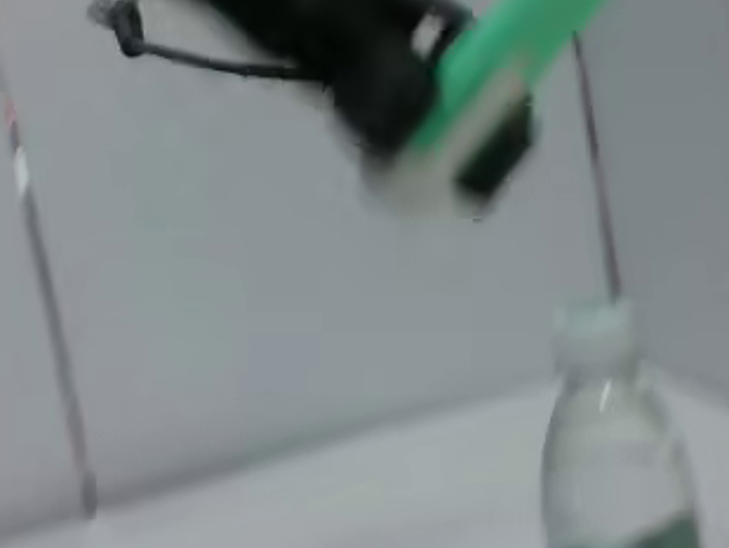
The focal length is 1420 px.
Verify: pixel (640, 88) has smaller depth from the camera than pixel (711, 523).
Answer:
nope
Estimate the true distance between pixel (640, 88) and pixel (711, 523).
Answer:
about 32.4 centimetres
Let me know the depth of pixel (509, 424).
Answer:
about 99.4 centimetres
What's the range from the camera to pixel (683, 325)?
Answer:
about 98.8 centimetres
